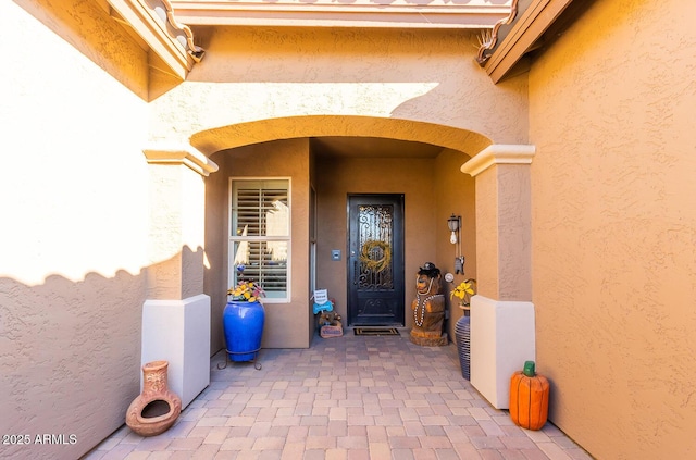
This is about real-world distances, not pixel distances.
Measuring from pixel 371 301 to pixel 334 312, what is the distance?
72 centimetres

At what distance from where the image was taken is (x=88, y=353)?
228 centimetres

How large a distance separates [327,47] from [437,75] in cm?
101

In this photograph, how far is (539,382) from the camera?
2604mm

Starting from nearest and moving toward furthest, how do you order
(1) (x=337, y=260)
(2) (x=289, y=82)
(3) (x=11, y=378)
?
(3) (x=11, y=378) < (2) (x=289, y=82) < (1) (x=337, y=260)

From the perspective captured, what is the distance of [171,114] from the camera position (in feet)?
9.79

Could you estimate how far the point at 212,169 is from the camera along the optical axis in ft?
11.4

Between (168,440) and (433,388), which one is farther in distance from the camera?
(433,388)

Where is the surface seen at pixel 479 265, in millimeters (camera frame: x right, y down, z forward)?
(1314, 360, 3381)

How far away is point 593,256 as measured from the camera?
2.25m

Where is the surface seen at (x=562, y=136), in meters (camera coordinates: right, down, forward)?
(1.64, -0.71, 2.58)

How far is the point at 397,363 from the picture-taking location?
4113mm

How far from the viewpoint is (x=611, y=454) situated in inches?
81.2

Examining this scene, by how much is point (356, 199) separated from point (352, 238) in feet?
2.31

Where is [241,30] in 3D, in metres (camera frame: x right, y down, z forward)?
(-0.94, -1.77, 3.00)

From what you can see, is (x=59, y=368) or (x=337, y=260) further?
(x=337, y=260)

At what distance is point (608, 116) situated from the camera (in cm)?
214

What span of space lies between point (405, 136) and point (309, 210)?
2047 millimetres

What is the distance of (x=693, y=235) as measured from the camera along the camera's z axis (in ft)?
5.25

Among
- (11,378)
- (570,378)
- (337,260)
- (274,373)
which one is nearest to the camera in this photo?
(11,378)

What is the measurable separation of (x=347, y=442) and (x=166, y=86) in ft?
10.8

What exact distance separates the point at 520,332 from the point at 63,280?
11.2 feet

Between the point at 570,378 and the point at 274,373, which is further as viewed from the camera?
the point at 274,373
